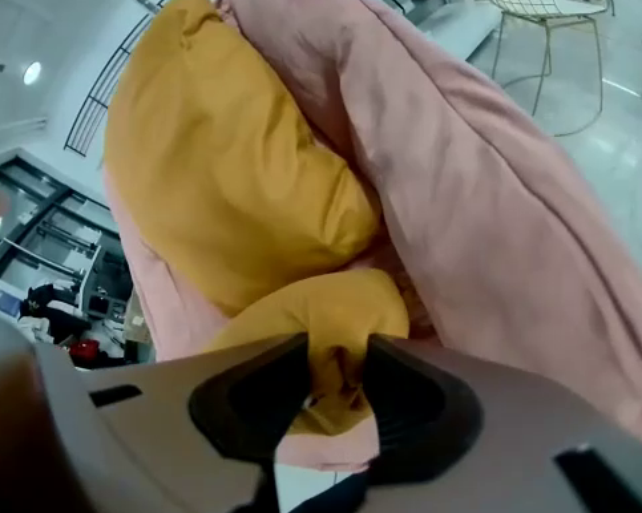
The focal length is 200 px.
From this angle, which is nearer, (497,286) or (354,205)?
(497,286)

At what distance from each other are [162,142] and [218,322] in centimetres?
32.5

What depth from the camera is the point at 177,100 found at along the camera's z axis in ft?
0.559

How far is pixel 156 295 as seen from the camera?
0.350m

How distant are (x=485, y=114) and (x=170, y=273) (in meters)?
0.524

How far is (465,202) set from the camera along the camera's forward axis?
0.320 feet

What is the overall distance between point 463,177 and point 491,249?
1.88 inches

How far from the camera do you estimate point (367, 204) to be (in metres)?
0.243

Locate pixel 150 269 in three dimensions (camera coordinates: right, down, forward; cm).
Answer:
(-36.4, 3.3, 36.4)

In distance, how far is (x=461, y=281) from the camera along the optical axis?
0.100m

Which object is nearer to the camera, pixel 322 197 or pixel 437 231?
pixel 437 231

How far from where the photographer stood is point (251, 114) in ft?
0.604

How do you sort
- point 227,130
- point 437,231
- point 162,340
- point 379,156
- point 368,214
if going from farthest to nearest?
point 162,340 > point 368,214 > point 227,130 > point 379,156 > point 437,231

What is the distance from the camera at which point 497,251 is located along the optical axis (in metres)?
0.081

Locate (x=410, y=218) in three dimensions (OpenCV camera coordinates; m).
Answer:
(0.068, -0.028, 0.142)

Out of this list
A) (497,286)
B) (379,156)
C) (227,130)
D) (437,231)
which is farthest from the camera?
(227,130)

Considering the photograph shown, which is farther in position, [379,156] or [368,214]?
[368,214]

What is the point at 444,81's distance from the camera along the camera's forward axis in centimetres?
10.1

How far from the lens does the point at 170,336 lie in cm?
32.8

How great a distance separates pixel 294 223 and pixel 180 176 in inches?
6.23

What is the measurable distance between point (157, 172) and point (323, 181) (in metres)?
0.223

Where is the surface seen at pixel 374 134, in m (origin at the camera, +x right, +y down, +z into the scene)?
(0.048, -0.111, 0.159)

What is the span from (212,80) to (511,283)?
31.8cm
